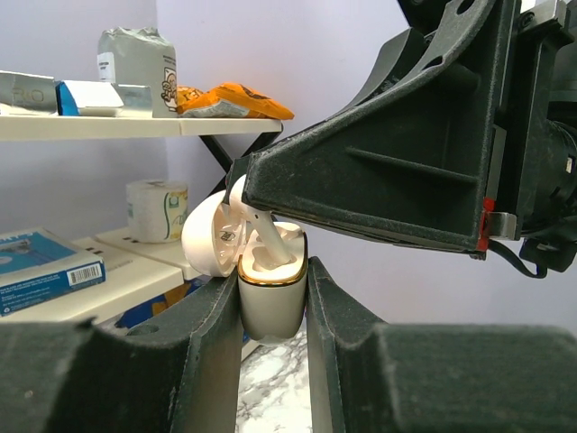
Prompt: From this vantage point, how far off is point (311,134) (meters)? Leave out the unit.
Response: 0.111

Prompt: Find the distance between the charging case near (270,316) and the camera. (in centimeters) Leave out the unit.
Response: 11.2

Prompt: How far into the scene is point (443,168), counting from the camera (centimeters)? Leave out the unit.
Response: 13.4

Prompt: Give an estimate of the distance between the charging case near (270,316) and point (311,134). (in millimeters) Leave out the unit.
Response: 59

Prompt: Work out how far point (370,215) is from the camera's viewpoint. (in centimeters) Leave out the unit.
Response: 11.9

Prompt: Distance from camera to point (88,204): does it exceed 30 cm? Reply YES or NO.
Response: YES

